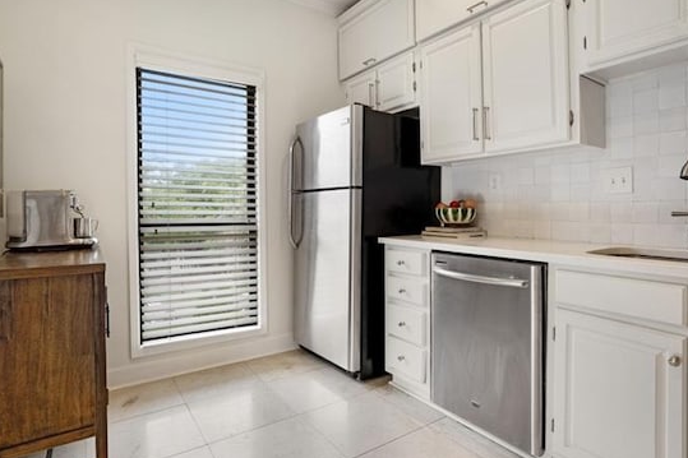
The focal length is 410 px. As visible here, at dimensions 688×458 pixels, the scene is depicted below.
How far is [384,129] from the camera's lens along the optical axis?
8.68 feet

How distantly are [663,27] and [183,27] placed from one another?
2.71m

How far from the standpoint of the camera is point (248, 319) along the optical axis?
3.13 m

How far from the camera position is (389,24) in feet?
9.21

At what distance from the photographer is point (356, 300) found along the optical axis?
2.58 meters

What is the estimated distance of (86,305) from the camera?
1.64 meters

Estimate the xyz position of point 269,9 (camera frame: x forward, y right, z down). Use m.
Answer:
(3.10, -0.56, -1.68)

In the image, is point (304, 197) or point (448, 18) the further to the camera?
point (304, 197)

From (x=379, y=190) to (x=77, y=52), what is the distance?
198 cm

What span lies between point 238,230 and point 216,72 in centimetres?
113

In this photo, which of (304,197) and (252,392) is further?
(304,197)

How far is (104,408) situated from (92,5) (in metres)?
2.29

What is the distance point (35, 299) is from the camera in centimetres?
157

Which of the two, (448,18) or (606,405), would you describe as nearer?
(606,405)

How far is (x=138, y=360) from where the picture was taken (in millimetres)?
2732

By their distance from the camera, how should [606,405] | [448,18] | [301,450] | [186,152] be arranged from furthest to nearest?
[186,152] → [448,18] → [301,450] → [606,405]

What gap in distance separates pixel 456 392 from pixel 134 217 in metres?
2.17

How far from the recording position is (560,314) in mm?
1604

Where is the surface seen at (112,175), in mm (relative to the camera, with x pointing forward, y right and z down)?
(2601, -1426, -336)

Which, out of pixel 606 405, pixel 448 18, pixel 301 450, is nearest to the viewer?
pixel 606 405

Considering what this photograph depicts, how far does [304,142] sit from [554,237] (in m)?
1.80

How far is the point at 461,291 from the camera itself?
2.00 metres

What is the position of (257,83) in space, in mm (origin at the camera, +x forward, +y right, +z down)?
(3048, -643, -1088)
